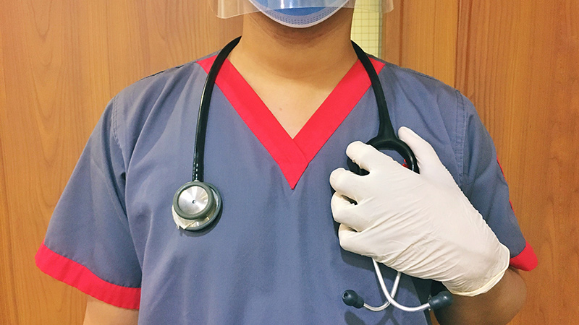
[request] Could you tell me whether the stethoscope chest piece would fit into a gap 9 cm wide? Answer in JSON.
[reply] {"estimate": true}
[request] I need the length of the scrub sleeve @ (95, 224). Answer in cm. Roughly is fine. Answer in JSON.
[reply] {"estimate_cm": 21}
